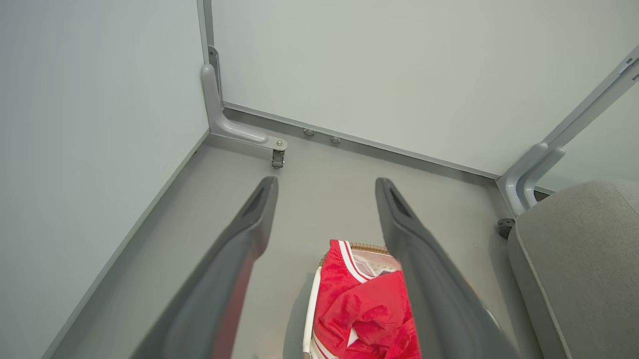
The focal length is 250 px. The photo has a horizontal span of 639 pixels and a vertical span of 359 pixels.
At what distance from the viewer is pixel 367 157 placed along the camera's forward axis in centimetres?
83.2

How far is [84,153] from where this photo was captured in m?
0.299

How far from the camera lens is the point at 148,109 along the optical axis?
396mm

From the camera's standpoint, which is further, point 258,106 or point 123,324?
point 258,106

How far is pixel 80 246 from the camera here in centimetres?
32.6

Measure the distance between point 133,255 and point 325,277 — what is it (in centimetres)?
40.4

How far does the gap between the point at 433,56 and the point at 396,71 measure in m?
0.087

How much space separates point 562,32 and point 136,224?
95.3 cm

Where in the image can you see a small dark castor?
(505, 226)

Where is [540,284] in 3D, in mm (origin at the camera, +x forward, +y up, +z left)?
(497, -243, -473)

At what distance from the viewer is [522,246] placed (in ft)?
1.845

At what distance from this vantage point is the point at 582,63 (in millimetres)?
527

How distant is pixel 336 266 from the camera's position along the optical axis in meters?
0.385

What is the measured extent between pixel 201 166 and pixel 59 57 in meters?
0.443

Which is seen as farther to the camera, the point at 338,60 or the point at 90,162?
the point at 338,60

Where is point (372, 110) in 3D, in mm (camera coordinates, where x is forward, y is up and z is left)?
(691, 172, -150)

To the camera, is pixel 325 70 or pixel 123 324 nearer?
pixel 123 324

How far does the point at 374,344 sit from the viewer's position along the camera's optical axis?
1.191 feet
